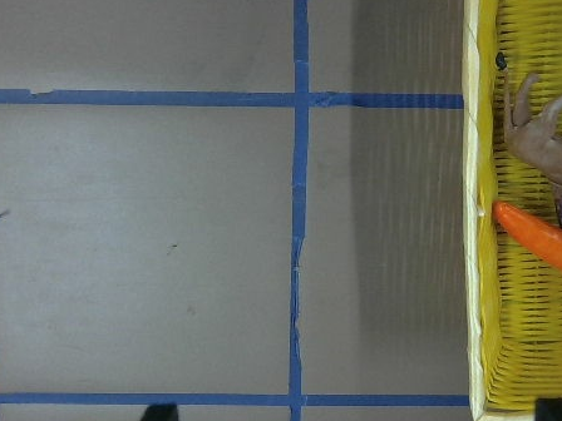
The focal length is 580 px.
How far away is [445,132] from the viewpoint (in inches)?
16.01

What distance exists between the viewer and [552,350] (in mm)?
427

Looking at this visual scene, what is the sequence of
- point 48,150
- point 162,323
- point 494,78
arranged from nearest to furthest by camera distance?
point 494,78
point 48,150
point 162,323

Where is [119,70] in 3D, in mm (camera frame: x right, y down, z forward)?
(-110, -96, 405)

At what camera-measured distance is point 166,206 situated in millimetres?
428

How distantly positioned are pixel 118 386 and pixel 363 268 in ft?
0.705

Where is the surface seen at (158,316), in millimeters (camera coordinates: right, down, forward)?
(-93, 81, 451)

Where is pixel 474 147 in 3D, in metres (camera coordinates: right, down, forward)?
(0.114, -0.037, 0.337)

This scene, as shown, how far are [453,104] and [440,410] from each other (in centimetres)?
24.3

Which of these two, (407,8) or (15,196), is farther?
(15,196)

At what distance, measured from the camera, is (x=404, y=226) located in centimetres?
42.5

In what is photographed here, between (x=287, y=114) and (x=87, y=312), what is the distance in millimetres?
215

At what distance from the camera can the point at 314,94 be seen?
0.403m

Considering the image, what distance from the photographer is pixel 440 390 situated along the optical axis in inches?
18.04

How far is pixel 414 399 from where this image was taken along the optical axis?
0.461 meters

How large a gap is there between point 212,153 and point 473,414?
25.0 centimetres

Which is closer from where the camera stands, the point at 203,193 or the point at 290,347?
the point at 203,193

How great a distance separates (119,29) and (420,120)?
216 millimetres

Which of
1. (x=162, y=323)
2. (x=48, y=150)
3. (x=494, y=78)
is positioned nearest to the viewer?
(x=494, y=78)

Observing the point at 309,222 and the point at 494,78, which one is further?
the point at 309,222

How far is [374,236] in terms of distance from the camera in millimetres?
428

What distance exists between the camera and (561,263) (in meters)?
0.388

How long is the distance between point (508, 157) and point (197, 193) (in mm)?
223
